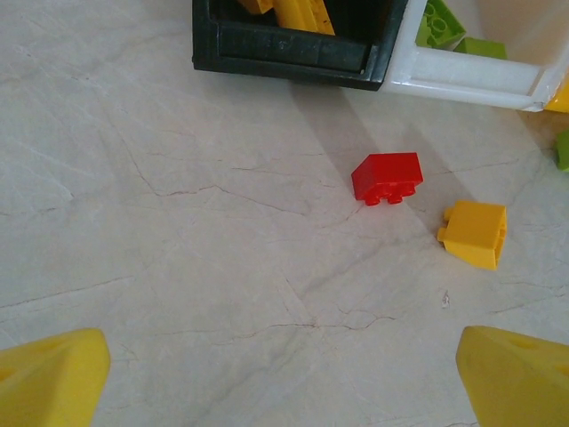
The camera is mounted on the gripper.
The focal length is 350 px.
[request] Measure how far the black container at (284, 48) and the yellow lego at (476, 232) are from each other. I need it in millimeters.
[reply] 162
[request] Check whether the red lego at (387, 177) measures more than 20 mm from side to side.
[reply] Yes
